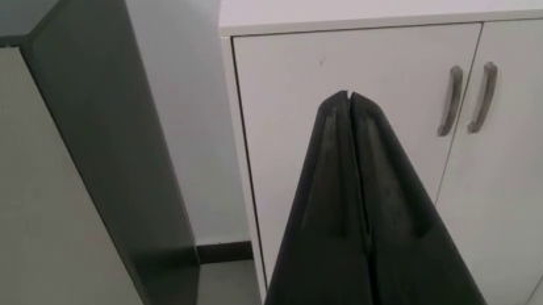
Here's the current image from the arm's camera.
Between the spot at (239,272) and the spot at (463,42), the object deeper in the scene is the spot at (239,272).
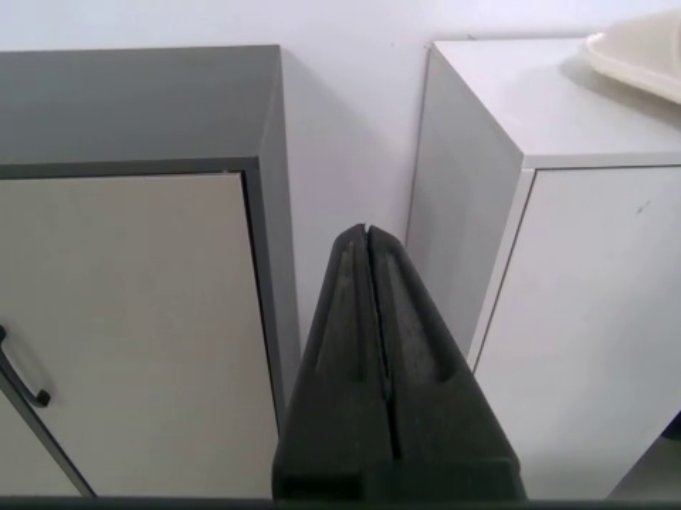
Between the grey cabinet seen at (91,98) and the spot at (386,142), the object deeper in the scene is the spot at (386,142).
